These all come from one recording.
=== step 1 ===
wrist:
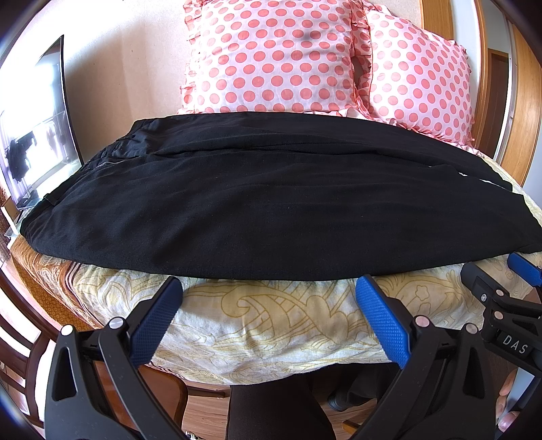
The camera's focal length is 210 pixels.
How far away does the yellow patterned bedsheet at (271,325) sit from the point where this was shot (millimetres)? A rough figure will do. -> 97 mm
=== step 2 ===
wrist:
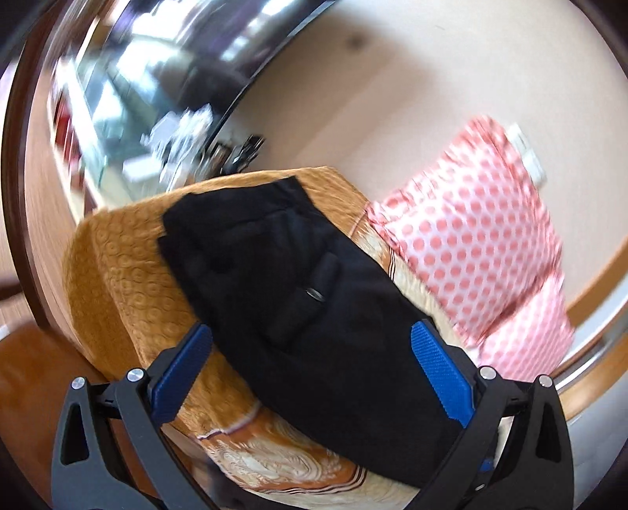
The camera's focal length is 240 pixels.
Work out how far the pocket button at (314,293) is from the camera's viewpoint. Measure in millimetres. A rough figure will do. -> 184 mm
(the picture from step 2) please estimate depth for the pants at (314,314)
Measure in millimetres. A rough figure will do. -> 165 mm
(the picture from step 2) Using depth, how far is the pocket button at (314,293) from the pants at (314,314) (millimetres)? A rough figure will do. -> 22 mm
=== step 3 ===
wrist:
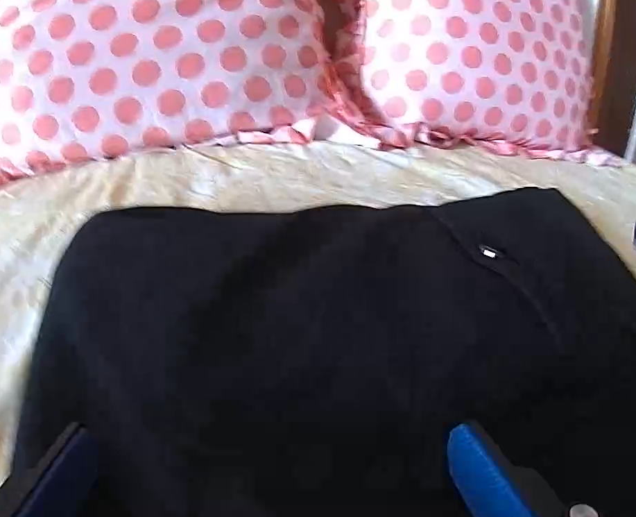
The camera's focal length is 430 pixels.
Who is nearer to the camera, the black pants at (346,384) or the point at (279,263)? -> the black pants at (346,384)
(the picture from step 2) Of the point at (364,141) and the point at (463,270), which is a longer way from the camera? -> the point at (364,141)
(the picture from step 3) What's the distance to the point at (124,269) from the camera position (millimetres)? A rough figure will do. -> 173 mm
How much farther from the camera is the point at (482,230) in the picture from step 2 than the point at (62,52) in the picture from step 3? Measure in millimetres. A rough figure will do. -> 131 mm
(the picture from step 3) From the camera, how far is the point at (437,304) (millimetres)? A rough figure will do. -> 175 mm
